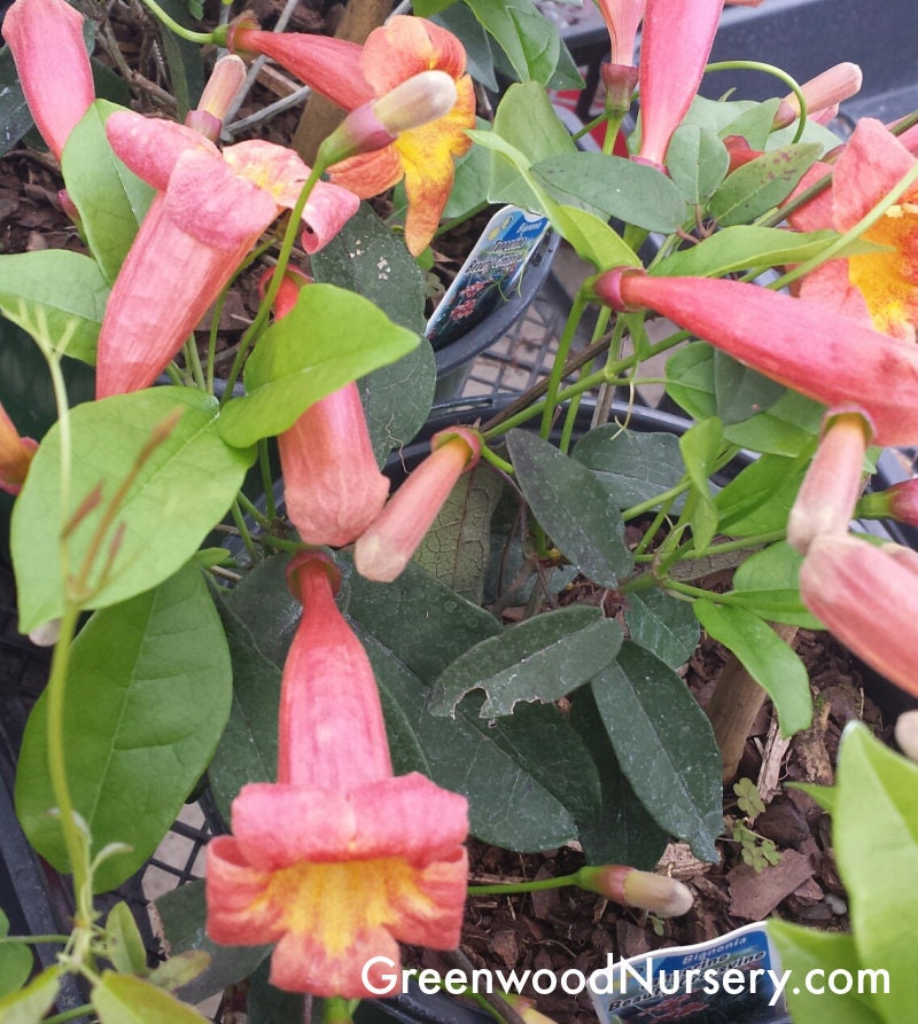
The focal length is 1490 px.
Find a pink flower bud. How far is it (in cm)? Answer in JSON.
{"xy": [415, 505], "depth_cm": 20.7}
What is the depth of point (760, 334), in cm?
19.9
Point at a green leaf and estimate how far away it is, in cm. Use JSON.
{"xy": [131, 725], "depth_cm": 21.1}
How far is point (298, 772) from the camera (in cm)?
18.9
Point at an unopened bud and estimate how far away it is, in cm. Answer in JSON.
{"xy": [391, 116], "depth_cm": 19.6}
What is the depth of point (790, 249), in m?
0.205
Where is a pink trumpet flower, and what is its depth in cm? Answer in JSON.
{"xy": [337, 823], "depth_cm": 17.9}
